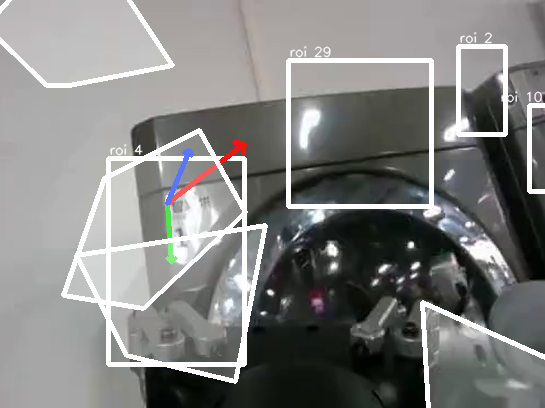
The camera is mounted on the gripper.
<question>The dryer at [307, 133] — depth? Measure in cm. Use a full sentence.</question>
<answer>The image puts the dryer at [307, 133] at a depth of 65.9 cm.</answer>
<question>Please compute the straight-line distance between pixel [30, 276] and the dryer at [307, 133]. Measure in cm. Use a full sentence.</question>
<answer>A string stretched from pixel [30, 276] to the dryer at [307, 133] would measure 102.2 cm.</answer>
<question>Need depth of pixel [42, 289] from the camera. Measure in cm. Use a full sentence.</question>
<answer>Looking through the camera, pixel [42, 289] is about 112.8 cm away.</answer>
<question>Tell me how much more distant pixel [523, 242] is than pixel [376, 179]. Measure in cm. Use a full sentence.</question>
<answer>In this image, pixel [523, 242] is behind pixel [376, 179] by roughly 10.0 cm.</answer>
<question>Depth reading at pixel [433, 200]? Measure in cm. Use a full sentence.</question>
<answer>Pixel [433, 200] lies at roughly 65.3 cm from the camera.</answer>
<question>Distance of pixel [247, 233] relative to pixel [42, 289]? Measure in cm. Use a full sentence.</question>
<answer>As the crow flies, pixel [42, 289] to pixel [247, 233] is 90.6 cm.</answer>
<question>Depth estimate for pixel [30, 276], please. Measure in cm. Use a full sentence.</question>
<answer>Pixel [30, 276] lies at roughly 113.4 cm from the camera.</answer>
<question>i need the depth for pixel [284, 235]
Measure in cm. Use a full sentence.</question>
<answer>The estimated depth of pixel [284, 235] from the camera is 58.3 cm.</answer>
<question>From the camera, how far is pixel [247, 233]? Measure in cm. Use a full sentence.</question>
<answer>The camera sees pixel [247, 233] at a depth of 58.0 cm.</answer>
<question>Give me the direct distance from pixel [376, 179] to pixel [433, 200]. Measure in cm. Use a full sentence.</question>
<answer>Measured in 3D, the distance from pixel [376, 179] to pixel [433, 200] is 11.2 cm.</answer>
